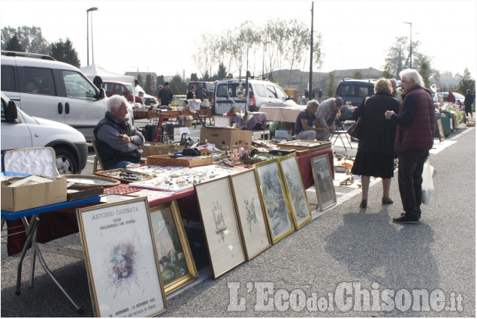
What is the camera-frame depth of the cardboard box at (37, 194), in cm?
295.1
